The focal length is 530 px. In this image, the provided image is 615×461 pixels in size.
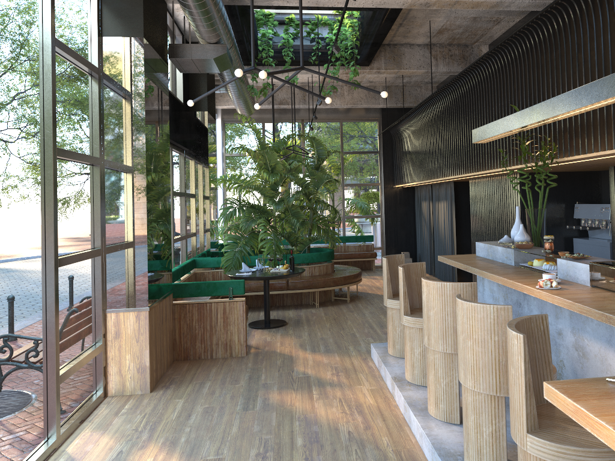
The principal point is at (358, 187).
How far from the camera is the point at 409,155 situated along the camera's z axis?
11699 millimetres

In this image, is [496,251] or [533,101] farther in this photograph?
[533,101]

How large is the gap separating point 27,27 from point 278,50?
17.5 feet

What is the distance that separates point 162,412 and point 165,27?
394 centimetres

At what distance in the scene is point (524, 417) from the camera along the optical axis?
7.25 feet

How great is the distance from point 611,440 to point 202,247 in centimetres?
807

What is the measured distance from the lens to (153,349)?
197 inches

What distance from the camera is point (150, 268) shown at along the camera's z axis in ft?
16.4

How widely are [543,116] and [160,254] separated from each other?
3.86 metres

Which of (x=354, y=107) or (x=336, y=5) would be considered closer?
(x=336, y=5)

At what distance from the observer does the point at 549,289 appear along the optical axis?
12.0 ft

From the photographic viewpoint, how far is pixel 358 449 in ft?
11.9

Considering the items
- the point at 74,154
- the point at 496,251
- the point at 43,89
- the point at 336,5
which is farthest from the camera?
the point at 336,5

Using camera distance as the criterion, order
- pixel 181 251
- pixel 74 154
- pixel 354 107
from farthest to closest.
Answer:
pixel 354 107, pixel 181 251, pixel 74 154

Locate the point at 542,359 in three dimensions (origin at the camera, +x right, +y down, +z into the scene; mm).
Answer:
(876, 819, 2538)

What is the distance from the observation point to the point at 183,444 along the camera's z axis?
3791mm

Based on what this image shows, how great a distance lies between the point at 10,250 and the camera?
333cm

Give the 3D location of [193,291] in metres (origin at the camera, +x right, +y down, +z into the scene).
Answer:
(-1.83, 1.15, 5.93)

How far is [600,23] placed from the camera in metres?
4.62

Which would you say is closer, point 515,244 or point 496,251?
point 515,244

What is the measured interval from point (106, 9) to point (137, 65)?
579 mm

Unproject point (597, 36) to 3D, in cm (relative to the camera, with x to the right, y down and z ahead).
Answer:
(207, -131, 461)

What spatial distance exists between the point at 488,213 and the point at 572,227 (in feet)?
5.17
